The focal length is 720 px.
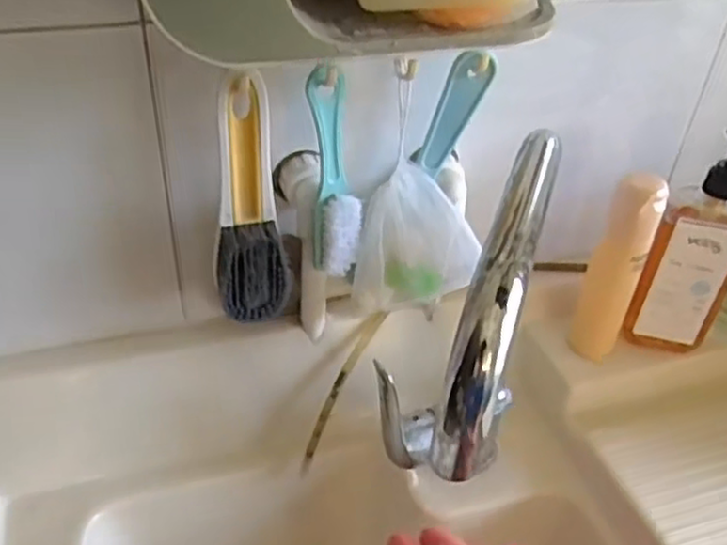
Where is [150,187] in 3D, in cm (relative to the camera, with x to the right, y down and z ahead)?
(-15.2, -6.1, 51.5)

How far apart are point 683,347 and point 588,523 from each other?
184mm

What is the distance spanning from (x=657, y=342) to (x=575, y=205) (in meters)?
0.146

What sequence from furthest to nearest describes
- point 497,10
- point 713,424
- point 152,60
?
point 713,424, point 152,60, point 497,10

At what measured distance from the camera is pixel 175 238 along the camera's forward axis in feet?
1.769

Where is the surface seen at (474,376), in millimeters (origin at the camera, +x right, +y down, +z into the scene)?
(45, 42, 290)

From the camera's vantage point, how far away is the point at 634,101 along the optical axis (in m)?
0.628

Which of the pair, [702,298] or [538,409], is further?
[538,409]

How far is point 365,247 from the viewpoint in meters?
0.532

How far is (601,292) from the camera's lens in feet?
1.981

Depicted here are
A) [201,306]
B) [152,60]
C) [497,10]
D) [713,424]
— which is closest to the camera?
[497,10]

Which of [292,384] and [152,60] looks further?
[292,384]

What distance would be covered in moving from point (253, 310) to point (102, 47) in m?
0.204

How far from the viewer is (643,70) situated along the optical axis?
2.050ft

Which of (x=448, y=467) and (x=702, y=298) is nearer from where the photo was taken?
(x=448, y=467)

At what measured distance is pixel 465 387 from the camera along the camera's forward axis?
29.1cm

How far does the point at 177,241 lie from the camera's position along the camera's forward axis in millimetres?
541

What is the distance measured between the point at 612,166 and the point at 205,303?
0.379m

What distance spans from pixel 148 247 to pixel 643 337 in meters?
0.437

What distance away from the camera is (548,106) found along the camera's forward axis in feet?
2.182

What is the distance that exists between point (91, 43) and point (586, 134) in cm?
42.7

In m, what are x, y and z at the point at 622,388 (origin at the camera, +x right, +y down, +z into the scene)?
(0.250, 0.112, 0.697)

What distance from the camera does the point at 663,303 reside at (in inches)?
24.34
